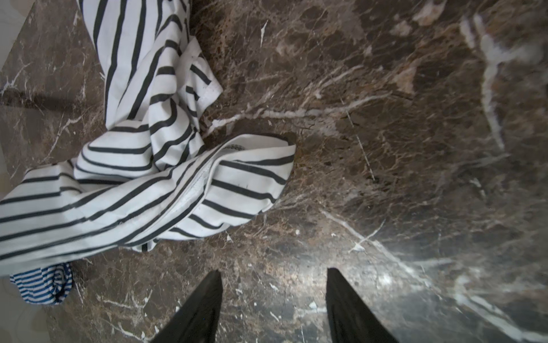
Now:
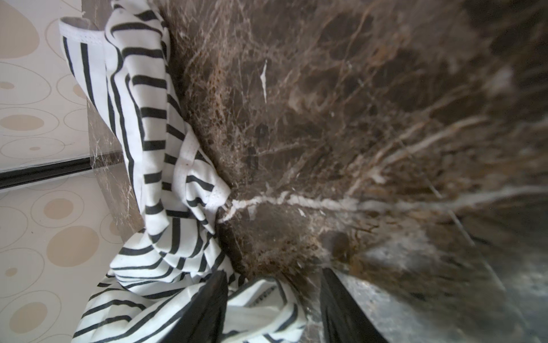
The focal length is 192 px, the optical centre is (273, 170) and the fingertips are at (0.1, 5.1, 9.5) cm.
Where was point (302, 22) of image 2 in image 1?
[293, 4]
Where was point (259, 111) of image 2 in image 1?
[254, 51]
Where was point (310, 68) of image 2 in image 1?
[293, 30]
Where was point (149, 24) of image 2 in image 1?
out of view
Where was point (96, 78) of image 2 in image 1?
out of view
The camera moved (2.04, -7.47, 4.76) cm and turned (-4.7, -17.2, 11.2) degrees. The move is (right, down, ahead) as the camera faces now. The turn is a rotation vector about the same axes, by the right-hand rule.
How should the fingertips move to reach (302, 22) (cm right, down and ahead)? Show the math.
Match in image 1: (293, 4)
Lens distortion: small, but non-square pixels can throw off triangulation
Depth by eye ≈ 7.8 cm
Right of the camera ≈ 1.2 cm
Down from the camera ≈ -5.6 cm
From the fingertips = (right, down, depth) − fingertips = (1.2, -5.6, 7.8) − (0.1, 5.1, 9.5) = (1.1, -10.7, -1.7) cm
Would closing now pinch that exact spot? no
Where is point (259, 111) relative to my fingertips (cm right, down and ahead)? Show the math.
Match in image 1: (254, 51)
Lens distortion: small, but non-square pixels can throw off triangulation
Depth by eye ≈ 10.5 cm
Right of the camera ≈ -0.8 cm
Down from the camera ≈ -3.0 cm
From the fingertips = (right, down, depth) − fingertips = (-0.8, -3.0, 10.5) − (0.1, 5.1, 9.5) = (-0.9, -8.1, 1.0) cm
Would closing now pinch that exact spot? no
